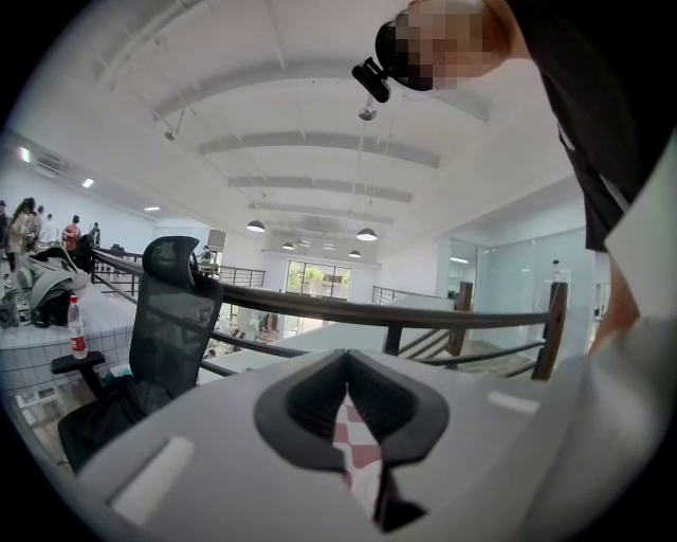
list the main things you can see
office chair, bottle, railing, hanging lamps, gripper, person

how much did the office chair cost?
I can't tell the chair's price from a photo.

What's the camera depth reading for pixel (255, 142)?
It's 2.52 m away.

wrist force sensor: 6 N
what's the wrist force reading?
6 N

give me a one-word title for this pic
Workspace

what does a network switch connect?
devices on a local network

